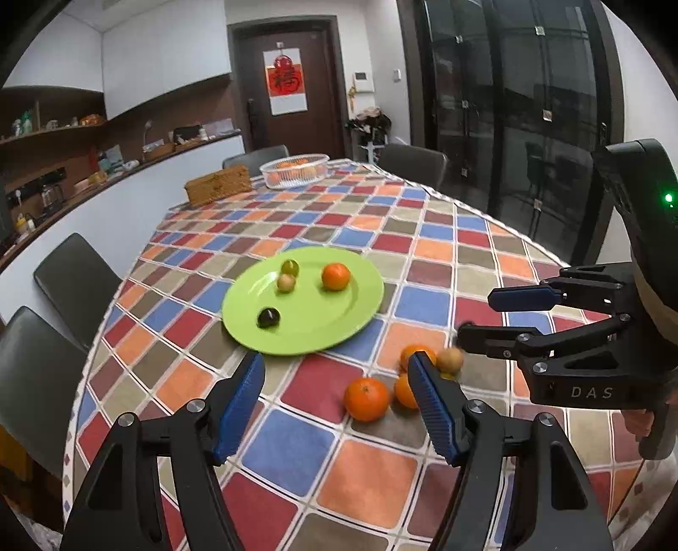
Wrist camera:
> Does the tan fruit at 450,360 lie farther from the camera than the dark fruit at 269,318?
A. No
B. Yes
A
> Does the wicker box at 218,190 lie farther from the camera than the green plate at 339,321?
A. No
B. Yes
B
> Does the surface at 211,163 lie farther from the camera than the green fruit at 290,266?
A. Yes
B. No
A
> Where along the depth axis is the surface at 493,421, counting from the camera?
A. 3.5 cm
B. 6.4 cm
B
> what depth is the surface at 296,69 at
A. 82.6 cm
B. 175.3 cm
B
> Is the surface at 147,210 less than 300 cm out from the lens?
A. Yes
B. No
A
